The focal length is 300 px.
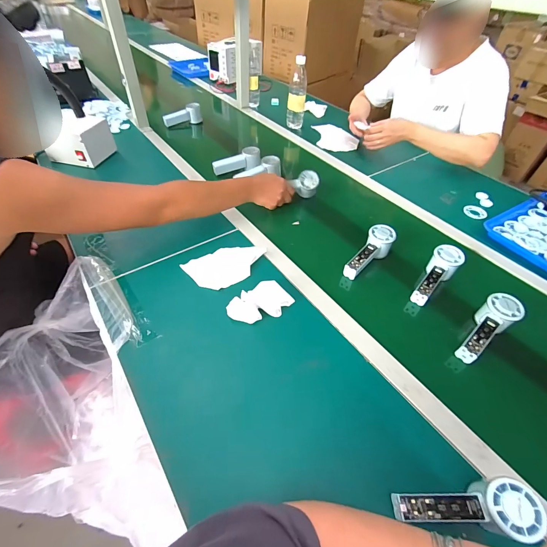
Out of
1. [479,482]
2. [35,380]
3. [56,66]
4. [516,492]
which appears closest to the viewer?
[516,492]

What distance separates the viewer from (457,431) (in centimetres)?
43.8

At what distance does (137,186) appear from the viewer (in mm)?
578

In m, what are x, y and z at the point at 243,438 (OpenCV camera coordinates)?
(-0.045, 0.244, 0.427)

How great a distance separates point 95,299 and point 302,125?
3.205 feet

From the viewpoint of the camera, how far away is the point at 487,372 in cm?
59.8

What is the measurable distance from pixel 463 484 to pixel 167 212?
0.664 meters

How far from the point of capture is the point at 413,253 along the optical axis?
72.7 centimetres

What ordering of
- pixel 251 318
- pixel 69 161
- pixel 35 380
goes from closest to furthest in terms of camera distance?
pixel 251 318
pixel 35 380
pixel 69 161

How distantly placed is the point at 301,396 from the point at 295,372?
0.128 feet

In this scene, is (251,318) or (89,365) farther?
(89,365)

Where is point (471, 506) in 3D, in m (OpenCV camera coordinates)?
(0.233, 0.276, 0.347)

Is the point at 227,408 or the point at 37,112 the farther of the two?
the point at 37,112

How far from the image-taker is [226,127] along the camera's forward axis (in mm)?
1363

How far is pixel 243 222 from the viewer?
0.746 meters

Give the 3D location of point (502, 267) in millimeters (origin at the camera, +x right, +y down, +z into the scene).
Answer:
(542, -12, 718)

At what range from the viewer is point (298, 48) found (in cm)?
206.3

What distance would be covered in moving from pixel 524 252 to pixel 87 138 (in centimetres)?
119.8

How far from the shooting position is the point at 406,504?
351mm

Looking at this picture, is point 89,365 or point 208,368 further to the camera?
point 89,365

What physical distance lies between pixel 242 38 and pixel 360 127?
0.574 metres

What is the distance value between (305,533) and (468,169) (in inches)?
42.12

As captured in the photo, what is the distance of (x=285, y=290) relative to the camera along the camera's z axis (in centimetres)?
60.8
